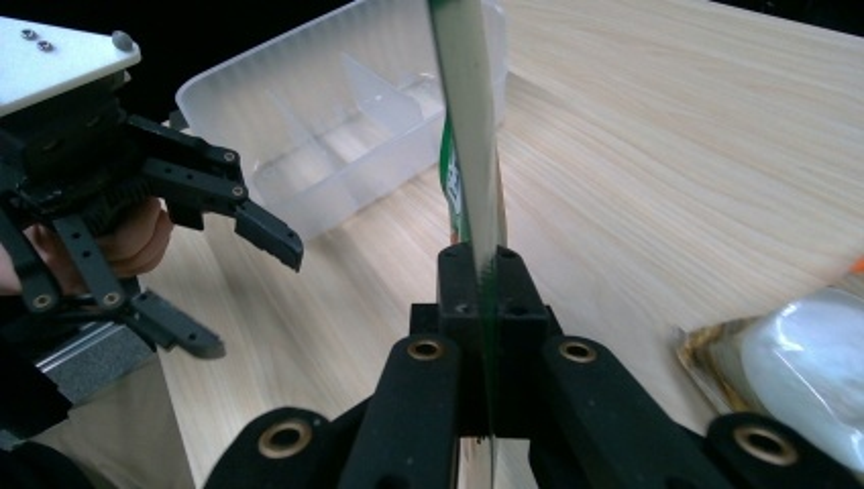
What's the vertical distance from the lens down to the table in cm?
24.1 centimetres.
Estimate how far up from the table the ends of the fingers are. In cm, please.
15.1 centimetres.
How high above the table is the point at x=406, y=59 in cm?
3.0 centimetres.
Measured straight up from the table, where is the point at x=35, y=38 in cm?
19.1 centimetres.
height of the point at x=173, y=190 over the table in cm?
11.7 centimetres.
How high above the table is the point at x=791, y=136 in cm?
0.0 centimetres.
